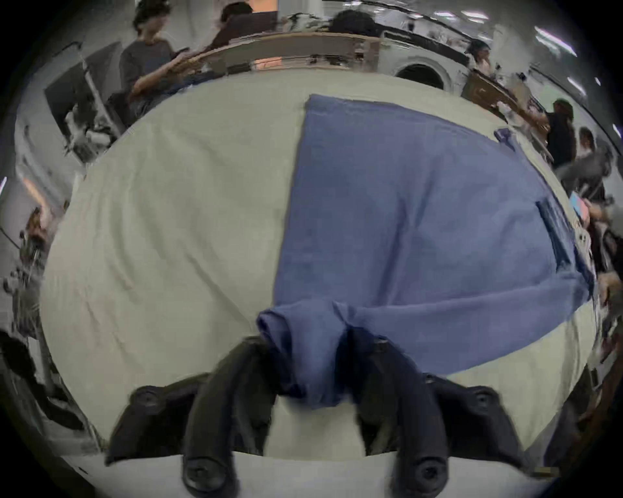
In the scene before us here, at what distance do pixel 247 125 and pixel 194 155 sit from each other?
86 millimetres

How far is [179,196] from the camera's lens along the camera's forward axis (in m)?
0.163

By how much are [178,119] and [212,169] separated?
316 mm

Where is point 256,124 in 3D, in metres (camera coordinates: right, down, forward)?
(-0.078, -0.178, 0.218)

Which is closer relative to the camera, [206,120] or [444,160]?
[444,160]

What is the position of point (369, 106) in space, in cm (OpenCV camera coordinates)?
(9.7, -24.3, 24.4)

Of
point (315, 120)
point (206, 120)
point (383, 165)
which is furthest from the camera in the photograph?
point (206, 120)

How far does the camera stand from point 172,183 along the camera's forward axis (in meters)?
0.174

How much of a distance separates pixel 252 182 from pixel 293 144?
7.0cm

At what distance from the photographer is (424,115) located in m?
0.242

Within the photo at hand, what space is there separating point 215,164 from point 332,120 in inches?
6.50

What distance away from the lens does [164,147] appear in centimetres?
22.3

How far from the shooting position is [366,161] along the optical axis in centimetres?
17.3

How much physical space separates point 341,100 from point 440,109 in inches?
10.21

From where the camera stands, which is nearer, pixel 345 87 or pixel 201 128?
pixel 201 128

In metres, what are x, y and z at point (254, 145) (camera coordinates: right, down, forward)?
(-0.068, -0.124, 0.191)

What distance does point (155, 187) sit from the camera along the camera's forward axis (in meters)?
0.175

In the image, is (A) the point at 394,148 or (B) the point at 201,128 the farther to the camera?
(B) the point at 201,128

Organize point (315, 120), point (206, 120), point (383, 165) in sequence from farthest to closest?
point (206, 120), point (315, 120), point (383, 165)

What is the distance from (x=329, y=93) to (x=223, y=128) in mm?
212

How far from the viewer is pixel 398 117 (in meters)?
0.226

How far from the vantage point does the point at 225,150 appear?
19.1cm

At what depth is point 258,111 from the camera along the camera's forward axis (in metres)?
0.246
